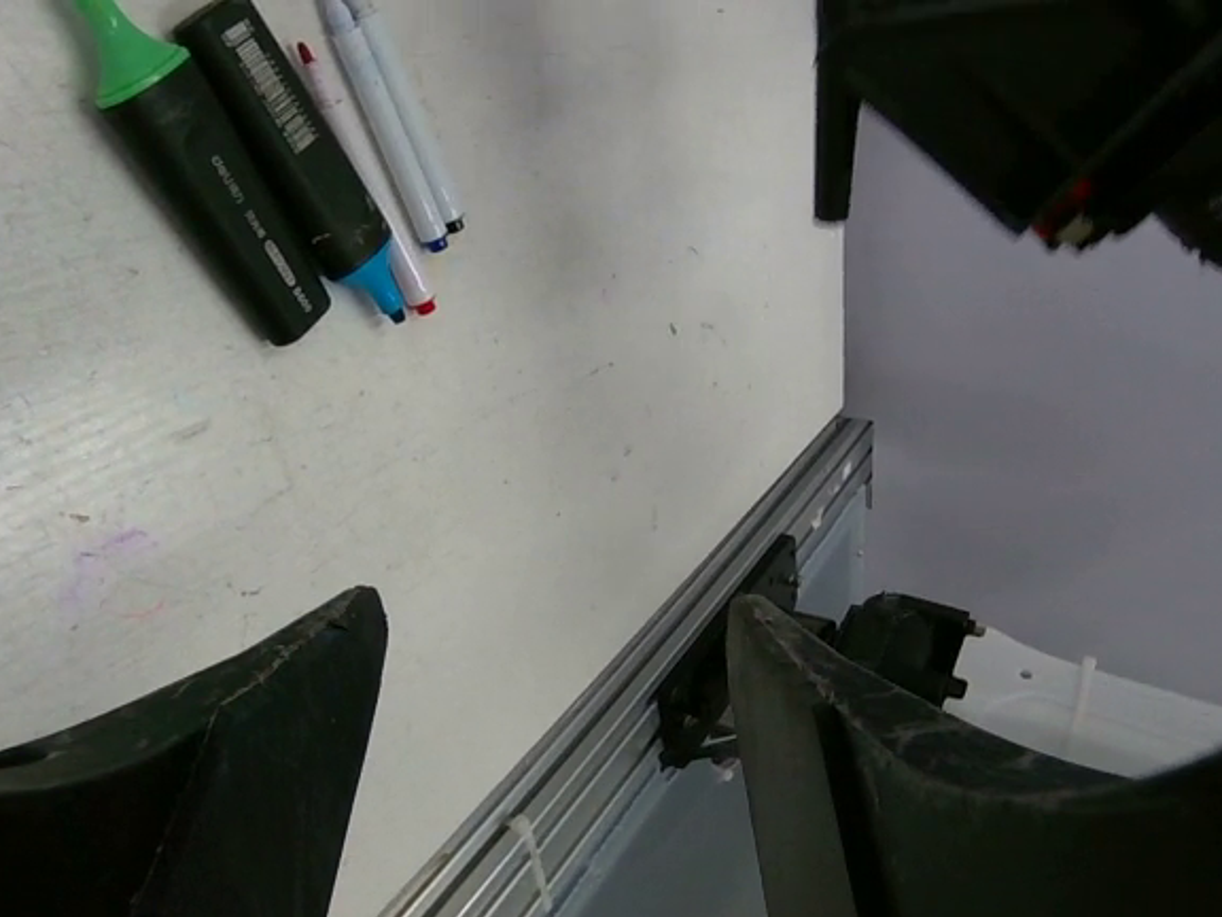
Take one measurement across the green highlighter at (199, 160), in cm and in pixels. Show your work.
Physical span ≈ 2.4 cm
Opposite edges: (157, 188), (235, 138)
Span in the image = √((235 − 157)² + (188 − 138)²) = 93 px
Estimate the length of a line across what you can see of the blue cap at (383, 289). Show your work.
Physical span ≈ 2.1 cm
Opposite edges: (364, 264), (404, 316)
Span in the image = √((404 − 364)² + (316 − 264)²) = 66 px
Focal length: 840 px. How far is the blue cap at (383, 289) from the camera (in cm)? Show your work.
Distance from the camera = focal length × physical span / span in the image = 840 × 2.1 / 66 = 26.7 cm
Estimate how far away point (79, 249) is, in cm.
20.0
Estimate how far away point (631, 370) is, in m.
0.419
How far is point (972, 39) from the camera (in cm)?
24.1
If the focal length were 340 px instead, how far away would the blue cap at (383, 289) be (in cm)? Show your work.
Distance from the camera = focal length × physical span / span in the image = 340 × 2.1 / 66 = 10.8 cm
